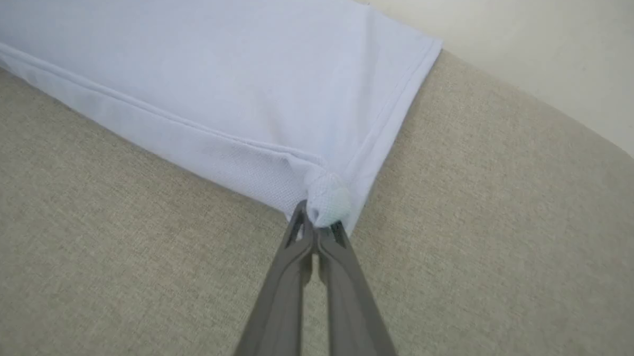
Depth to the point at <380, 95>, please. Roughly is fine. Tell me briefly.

Somewhere near 22 cm.

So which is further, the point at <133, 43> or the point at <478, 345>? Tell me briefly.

Farther: the point at <133, 43>

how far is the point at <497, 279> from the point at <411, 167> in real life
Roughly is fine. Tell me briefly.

Straight line: 9 cm.

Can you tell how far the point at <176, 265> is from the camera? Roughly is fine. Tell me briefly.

About 15 cm from the camera.

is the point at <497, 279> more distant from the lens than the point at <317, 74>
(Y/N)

N

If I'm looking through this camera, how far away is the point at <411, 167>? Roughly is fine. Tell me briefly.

20 cm.

